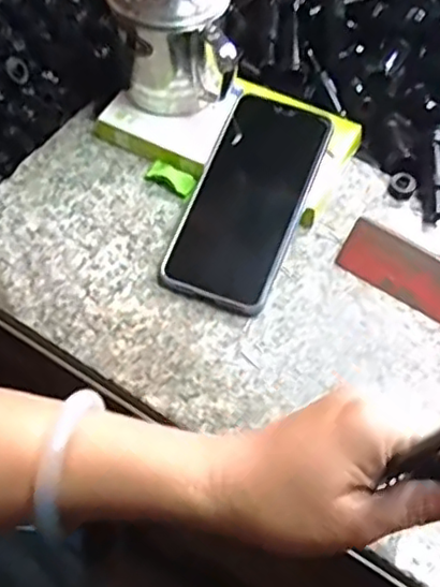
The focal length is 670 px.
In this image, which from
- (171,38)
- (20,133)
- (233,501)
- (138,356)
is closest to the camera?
(233,501)

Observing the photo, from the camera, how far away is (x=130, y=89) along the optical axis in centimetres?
52.4

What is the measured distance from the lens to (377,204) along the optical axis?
50.9 centimetres

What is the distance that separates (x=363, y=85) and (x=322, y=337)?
0.672ft

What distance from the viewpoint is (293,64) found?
21.60 inches

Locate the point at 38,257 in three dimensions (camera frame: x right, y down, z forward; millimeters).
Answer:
(-126, -24, 469)

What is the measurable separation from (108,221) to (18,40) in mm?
176

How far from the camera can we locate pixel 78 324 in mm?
440

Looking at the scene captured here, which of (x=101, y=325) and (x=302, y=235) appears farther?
(x=302, y=235)

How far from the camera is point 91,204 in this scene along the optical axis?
0.497m

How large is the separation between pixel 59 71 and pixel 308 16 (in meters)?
0.204

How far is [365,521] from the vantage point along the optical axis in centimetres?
25.7

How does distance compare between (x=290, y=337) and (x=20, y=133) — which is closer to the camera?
(x=290, y=337)

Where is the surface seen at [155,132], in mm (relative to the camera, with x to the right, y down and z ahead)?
(-48, -119, 516)

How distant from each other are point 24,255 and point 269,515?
28.6 cm

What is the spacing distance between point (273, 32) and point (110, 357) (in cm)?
29.5

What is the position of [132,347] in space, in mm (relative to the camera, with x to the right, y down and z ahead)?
(-57, 35, 432)

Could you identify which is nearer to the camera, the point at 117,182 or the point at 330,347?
the point at 330,347

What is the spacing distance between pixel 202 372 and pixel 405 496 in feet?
0.609

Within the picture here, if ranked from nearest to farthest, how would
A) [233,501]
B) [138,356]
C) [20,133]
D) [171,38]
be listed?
[233,501]
[138,356]
[171,38]
[20,133]

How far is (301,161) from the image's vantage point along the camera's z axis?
47.9cm

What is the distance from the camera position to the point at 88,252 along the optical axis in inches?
18.62

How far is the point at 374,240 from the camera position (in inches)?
18.47
